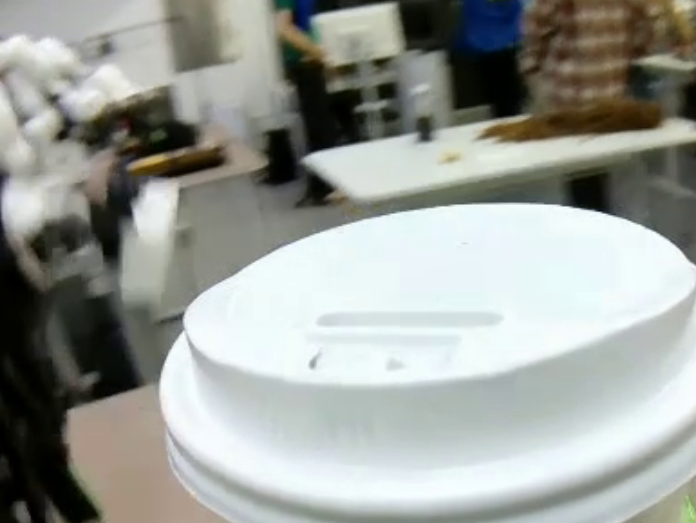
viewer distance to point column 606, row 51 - 227 cm.
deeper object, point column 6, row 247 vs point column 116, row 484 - Point column 116, row 484.
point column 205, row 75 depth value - 618 cm.
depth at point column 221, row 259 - 381 cm.
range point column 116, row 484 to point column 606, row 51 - 225 cm.
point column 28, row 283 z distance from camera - 23 cm.
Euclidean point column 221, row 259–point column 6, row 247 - 364 cm.
